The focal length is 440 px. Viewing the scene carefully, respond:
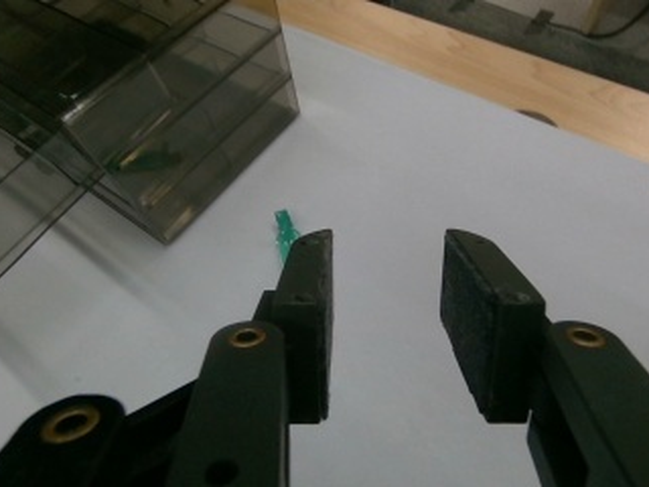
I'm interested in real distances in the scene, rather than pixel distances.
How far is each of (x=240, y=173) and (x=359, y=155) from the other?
0.265 feet

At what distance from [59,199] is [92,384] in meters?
0.100

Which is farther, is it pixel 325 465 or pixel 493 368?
pixel 325 465

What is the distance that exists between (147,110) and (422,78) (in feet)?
0.651

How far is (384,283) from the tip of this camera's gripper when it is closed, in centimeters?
13.7

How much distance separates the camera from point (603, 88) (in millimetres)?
312

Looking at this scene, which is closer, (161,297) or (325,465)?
(325,465)

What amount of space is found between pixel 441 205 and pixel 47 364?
24.2 centimetres

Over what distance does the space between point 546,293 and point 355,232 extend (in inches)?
4.41

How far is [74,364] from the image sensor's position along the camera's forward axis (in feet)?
0.816

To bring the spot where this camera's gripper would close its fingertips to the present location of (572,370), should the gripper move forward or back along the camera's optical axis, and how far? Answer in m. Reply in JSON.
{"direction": "back", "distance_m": 0.051}

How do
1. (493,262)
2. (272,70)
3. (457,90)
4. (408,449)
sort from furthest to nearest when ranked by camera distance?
1. (457,90)
2. (272,70)
3. (408,449)
4. (493,262)

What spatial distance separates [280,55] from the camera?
0.272m

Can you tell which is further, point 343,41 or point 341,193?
point 343,41

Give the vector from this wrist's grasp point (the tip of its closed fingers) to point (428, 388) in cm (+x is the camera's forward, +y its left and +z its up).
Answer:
(10.3, -3.6, -6.3)

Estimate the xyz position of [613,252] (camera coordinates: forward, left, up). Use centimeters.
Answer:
(23.5, -16.2, -0.5)

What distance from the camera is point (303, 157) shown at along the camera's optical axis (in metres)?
0.300

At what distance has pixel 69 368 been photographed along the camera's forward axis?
248 mm

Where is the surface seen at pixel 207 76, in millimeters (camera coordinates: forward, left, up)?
(237, 61, 89)

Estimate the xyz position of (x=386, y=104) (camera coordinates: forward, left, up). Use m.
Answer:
(0.314, -0.045, 0.100)

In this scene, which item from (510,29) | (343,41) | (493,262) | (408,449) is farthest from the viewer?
(510,29)

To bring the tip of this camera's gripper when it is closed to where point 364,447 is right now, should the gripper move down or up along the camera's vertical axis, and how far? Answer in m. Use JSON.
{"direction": "down", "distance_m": 0.088}

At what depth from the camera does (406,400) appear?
214 millimetres

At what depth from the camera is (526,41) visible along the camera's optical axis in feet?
4.059

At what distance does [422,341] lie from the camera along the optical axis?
0.744 ft

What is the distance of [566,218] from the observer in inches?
9.85

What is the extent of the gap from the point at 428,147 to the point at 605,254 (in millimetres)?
125
